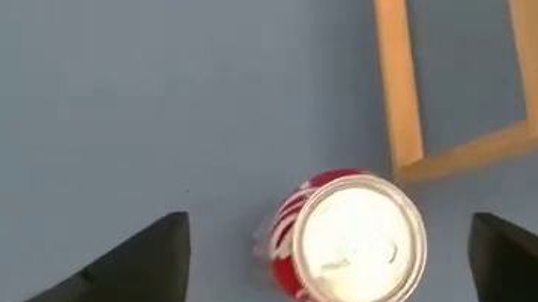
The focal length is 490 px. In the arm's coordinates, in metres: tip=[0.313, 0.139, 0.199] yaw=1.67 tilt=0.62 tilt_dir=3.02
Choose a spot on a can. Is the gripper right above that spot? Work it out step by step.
Can: pixel (349, 245)
Where the gripper would land: (300, 247)
Error right in the image ≈ 0.015 m
Error up in the image ≈ 0.001 m
Image right, in the arm's axes = (cos(yaw), sin(yaw)) = (cos(1.67), sin(1.67)) = (-0.099, 0.995)
Image up, in the arm's axes = (-sin(yaw), cos(yaw)) = (-0.995, -0.099)
Move = error right * image right + error up * image up = 0.015 * (-0.099, 0.995) + 0.001 * (-0.995, -0.099) = (-0.002, 0.015) m
New position = tip + move = (0.313, 0.139) + (-0.002, 0.015) = (0.311, 0.154) m
Distance to move = sqrt((-0.002)^2 + 0.015^2) = 0.015 m
Lined up (within 0.02 m)? 0.015 < 0.02, so yes
